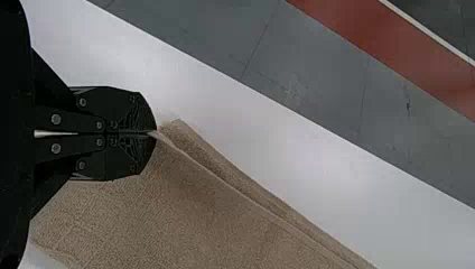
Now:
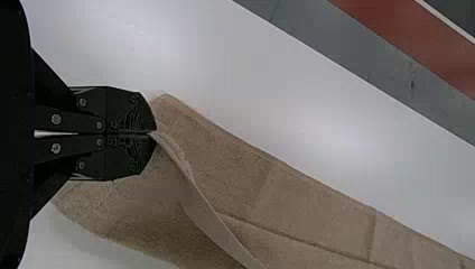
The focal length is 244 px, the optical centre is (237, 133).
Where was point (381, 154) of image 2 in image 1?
[375, 244]
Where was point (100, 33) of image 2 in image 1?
out of view
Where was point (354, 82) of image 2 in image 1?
[339, 146]
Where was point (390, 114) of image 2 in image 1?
[385, 185]
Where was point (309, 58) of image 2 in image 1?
[281, 121]
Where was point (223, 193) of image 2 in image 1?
out of view
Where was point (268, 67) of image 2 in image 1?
[224, 140]
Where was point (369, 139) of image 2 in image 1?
[359, 225]
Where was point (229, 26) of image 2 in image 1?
[174, 87]
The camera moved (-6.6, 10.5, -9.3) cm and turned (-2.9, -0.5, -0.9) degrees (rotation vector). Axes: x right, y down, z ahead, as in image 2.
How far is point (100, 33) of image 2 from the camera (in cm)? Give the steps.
In image 1: out of view, so can't triangulate
Depth by eye ~ 33.3 cm
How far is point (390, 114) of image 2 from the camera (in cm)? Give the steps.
In image 1: (385, 185)
Lens distortion: small
With the camera's turn undone = (385, 185) rotated by (2.9, 0.5, 0.9) degrees = (386, 175)
Shift in y = 175 - 114 = 61 px
Pixels from centre = 175 - 133 = 42 px
Depth = (focal length * move down - pixels from centre * move ahead) / shift = (244 * 10.5 - 42 * (-9.3)) / 61 = (2562 - (-390.6)) / 61 = 2952.6 / 61 = 48.4 cm
